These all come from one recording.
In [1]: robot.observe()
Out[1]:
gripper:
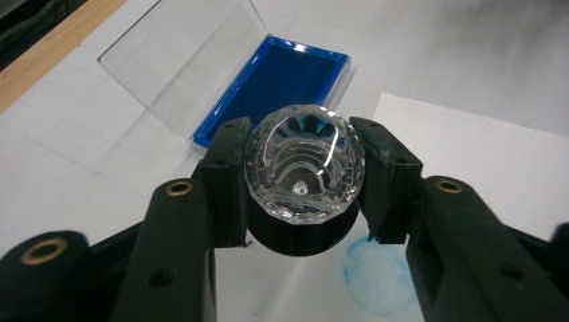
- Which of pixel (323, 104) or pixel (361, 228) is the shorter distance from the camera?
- The closer one is pixel (361, 228).
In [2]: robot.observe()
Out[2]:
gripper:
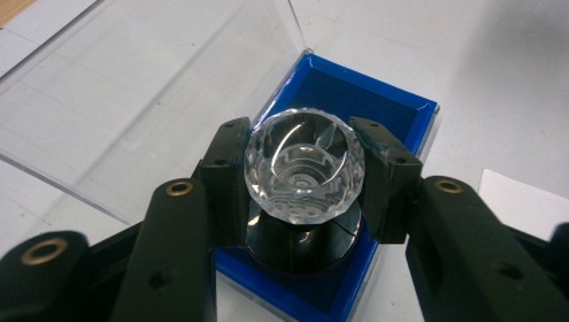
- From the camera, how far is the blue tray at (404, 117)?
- Somewhere near 0.161 m.
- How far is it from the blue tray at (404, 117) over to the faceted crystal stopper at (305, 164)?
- approx 0.090 m
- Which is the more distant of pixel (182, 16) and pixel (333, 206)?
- Pixel (182, 16), it's more distant.
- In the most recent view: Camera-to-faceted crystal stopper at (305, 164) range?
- Around 0.098 m.
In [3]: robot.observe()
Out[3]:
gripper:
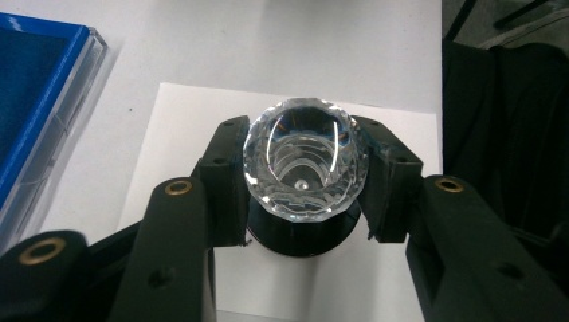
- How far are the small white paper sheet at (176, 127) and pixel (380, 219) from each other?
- Approximately 0.112 m.
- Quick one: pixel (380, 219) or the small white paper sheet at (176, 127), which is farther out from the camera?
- the small white paper sheet at (176, 127)
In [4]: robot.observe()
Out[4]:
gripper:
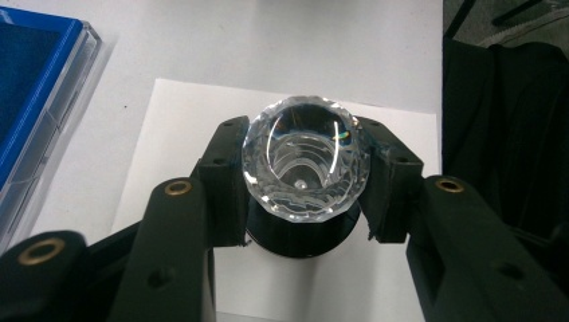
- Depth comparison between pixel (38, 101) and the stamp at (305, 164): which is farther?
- That would be pixel (38, 101).
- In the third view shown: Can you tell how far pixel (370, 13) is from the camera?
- It's 0.174 m away.
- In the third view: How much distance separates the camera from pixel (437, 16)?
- It's 0.173 m away.
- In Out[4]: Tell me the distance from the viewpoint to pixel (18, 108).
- 0.131 m from the camera.
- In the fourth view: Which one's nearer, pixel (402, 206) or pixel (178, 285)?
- Pixel (178, 285), it seems.
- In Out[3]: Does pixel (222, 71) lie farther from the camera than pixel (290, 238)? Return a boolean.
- True
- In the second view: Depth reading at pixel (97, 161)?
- That's 0.170 m.
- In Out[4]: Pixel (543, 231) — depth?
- 0.166 m from the camera.
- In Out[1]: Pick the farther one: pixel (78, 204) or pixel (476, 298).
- Pixel (78, 204) is farther.
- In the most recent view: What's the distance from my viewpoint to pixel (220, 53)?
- 0.159 m.
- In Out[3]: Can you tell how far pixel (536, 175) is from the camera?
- I'd estimate 0.179 m.
